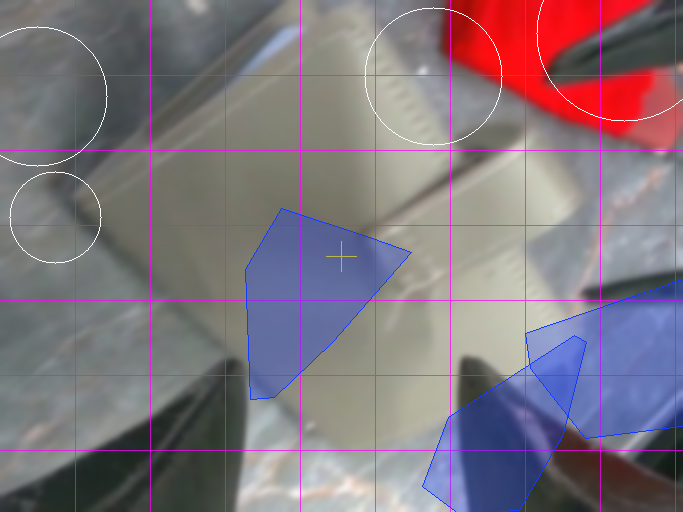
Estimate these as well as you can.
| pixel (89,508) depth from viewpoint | 7.3 cm |
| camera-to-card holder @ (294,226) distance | 14.8 cm |
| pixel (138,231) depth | 15.3 cm |
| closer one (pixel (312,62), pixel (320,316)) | pixel (312,62) |
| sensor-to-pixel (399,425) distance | 18.6 cm |
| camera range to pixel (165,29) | 16.7 cm |
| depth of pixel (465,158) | 14.3 cm |
